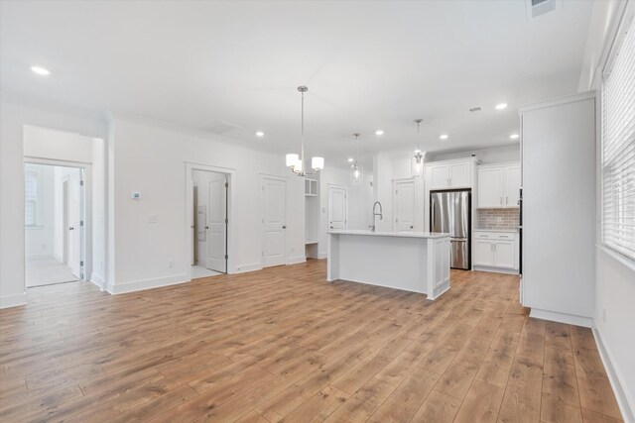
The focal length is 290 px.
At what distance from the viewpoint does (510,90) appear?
368cm

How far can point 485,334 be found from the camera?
294cm

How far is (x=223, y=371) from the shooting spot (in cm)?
225

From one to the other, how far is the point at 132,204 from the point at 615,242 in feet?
19.2

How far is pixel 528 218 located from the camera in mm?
3389

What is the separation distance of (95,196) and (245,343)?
4.35 meters

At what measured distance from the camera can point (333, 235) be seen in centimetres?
539

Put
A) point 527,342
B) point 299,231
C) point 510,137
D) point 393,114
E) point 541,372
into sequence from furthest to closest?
point 299,231 → point 510,137 → point 393,114 → point 527,342 → point 541,372

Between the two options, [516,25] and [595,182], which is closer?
[516,25]

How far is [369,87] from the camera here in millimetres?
3609

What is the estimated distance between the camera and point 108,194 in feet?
15.4

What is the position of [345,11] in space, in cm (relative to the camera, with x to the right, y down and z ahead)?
(22, -155, 226)

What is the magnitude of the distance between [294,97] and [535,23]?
2.59 metres

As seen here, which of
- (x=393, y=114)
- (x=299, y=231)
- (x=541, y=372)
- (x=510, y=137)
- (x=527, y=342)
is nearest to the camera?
(x=541, y=372)

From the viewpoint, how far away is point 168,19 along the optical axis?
236cm

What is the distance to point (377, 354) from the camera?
2523 mm

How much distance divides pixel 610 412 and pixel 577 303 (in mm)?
1722

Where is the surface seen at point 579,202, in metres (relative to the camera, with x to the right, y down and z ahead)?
(2.79, -0.10, 3.10)

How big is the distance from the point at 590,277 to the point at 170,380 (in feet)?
13.4

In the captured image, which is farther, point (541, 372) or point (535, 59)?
point (535, 59)

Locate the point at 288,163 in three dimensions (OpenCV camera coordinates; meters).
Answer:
(-0.38, -0.62, 3.80)

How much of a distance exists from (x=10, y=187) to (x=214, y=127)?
9.50 feet
